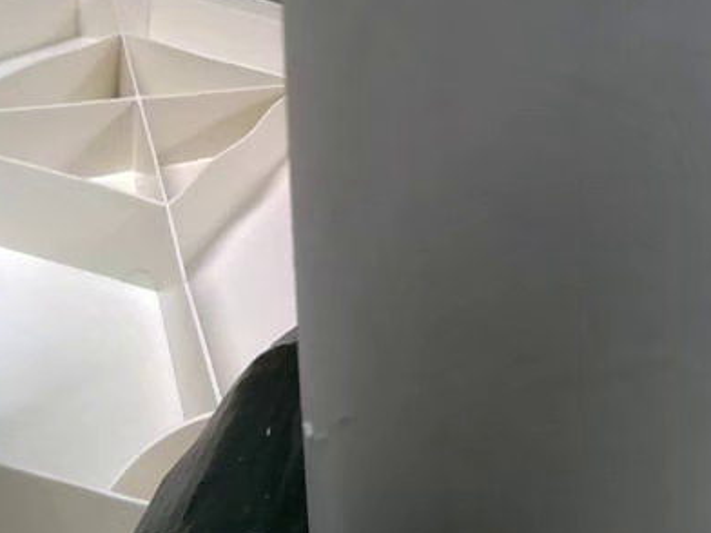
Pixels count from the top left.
[INFO] the spot at (46, 9) camera depth: 46 cm.
[INFO] the spot at (526, 13) z distance from camera: 5 cm.
[INFO] distance between the spot at (463, 19) and the spot at (102, 46): 44 cm.
[INFO] the spot at (82, 153) z-depth: 34 cm.
[INFO] the spot at (102, 46) z-depth: 45 cm.
[INFO] straight-line distance the spot at (37, 0) to the spot at (158, 38): 7 cm.
[INFO] camera-to-spot at (37, 0) distance: 46 cm.
[INFO] sensor-to-spot at (158, 38) distance: 48 cm.
